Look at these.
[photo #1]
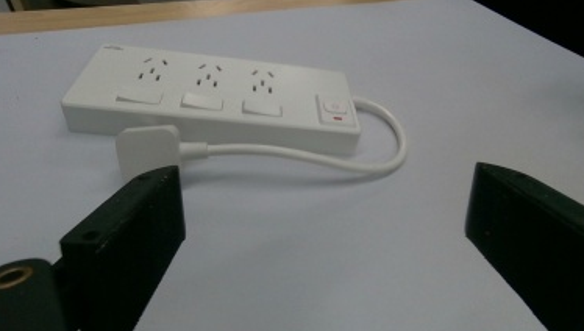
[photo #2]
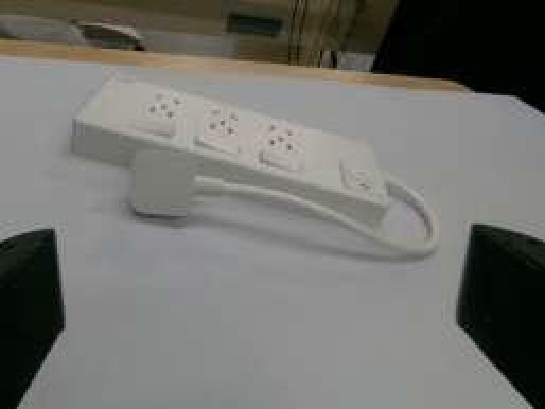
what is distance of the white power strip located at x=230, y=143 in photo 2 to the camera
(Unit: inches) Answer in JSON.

{"answer_in": 12.3}

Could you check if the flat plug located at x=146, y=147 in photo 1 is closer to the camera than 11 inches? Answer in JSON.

{"answer": true}

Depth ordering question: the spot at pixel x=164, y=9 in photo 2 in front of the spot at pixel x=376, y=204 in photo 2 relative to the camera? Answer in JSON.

{"answer": false}

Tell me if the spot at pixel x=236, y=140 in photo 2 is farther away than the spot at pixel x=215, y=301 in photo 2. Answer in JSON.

{"answer": true}

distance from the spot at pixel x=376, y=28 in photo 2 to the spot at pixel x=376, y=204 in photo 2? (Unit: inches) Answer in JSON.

{"answer_in": 65.8}

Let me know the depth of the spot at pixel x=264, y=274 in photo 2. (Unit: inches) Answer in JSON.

{"answer_in": 10.1}

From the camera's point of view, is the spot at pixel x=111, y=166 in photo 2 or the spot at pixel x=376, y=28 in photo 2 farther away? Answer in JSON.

{"answer": "spot at pixel x=376, y=28 in photo 2"}

